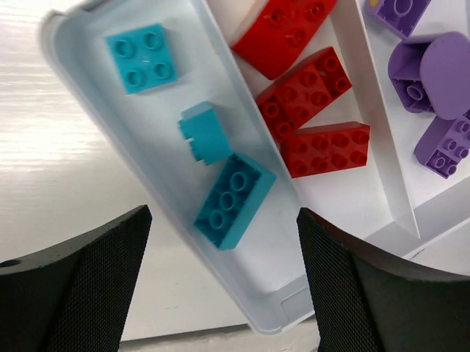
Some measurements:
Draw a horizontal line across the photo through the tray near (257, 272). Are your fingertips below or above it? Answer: above
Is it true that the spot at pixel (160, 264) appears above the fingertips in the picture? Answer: no
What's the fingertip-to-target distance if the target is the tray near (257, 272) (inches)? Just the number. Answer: 5.0
